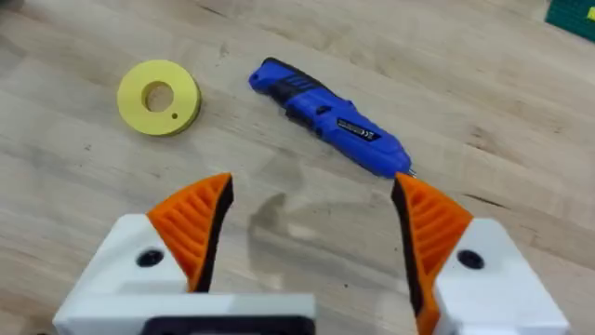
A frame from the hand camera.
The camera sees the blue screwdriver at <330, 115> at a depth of 37 centimetres.
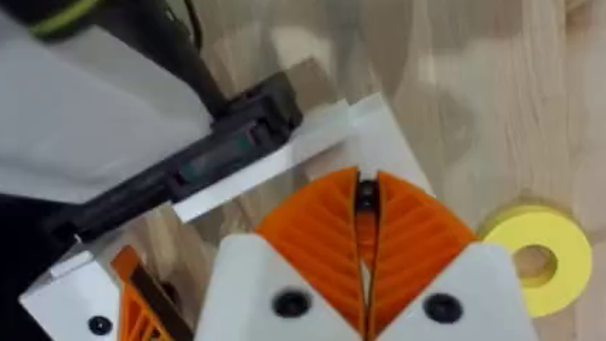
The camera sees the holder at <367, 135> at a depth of 19 centimetres.
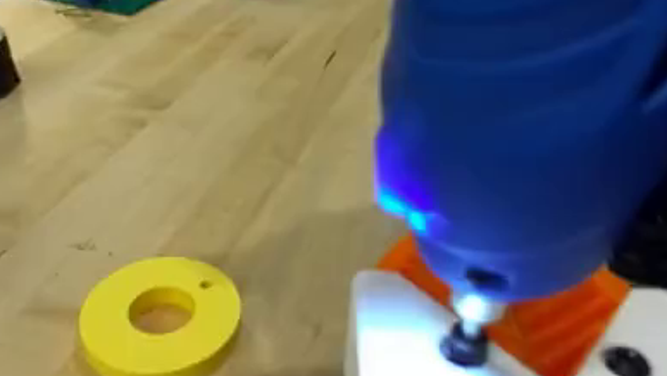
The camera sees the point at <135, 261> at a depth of 41 centimetres.
